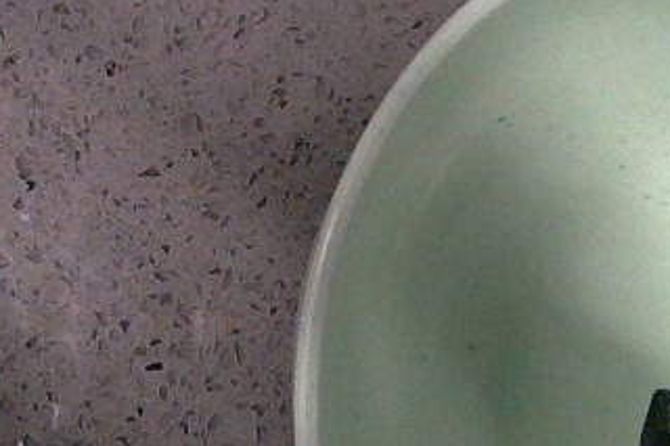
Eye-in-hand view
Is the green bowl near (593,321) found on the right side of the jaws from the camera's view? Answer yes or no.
Yes.
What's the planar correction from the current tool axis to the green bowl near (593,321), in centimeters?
6.1 cm right, 2.2 cm down.
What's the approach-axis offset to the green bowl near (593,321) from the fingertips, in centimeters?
About 4.8 cm.
